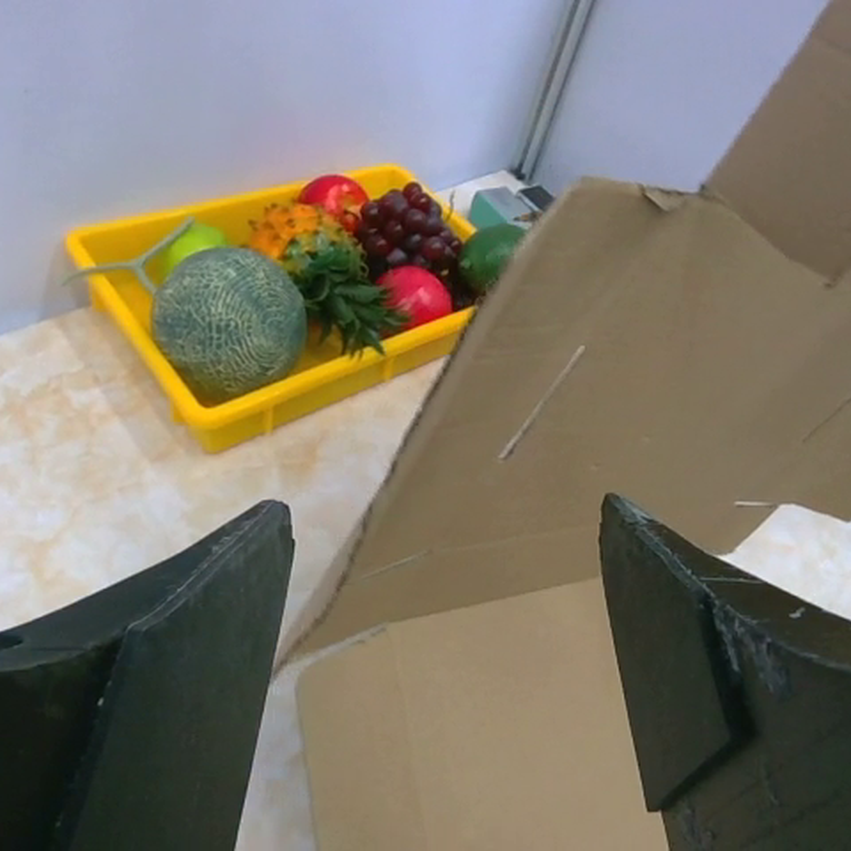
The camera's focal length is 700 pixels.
[request] Would turning the camera left swing it away from or toward the melon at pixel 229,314?
A) away from
B) toward
[reply] B)
[request] After a horizontal flip of this frame, like a selfie preview, where would the box at pixel 773,337 appear: left or right?
A) right
B) left
[reply] B)
